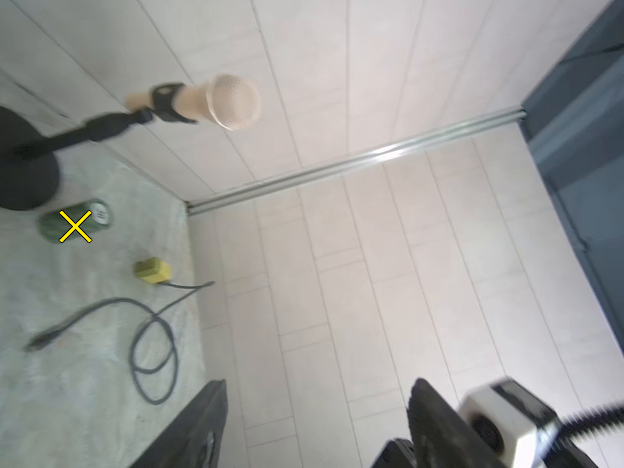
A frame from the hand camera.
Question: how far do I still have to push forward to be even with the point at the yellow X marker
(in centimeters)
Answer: The point at the yellow X marker: 24.7cm.

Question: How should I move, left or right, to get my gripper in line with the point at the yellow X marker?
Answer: For the point at the yellow X marker, it's left.

